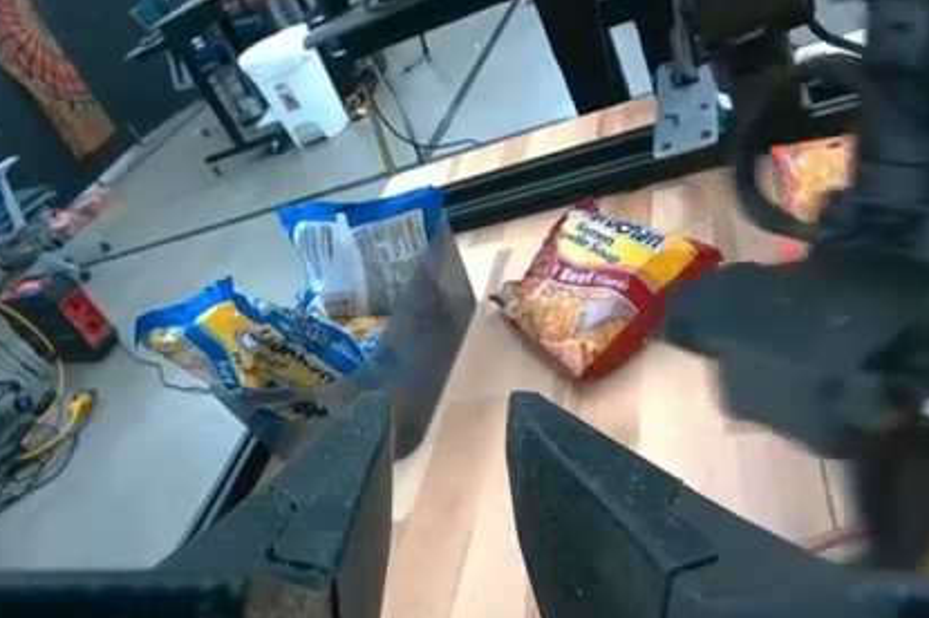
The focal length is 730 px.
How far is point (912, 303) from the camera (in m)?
0.191
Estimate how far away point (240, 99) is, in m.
4.621
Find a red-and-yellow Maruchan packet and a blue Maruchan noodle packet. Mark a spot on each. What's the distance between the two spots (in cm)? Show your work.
Red-and-yellow Maruchan packet: at (585, 301), depth ≈ 45.3 cm
Blue Maruchan noodle packet: at (361, 240), depth ≈ 51.0 cm
Offset across the image ≈ 14.8 cm
Depth offset = 51.0 - 45.3 = 5.7 cm
Distance = sqrt(offset across the image^2 + depth offset^2) = sqrt(14.8^2 + 5.7^2) = 15.9 cm
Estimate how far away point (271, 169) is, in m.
4.257
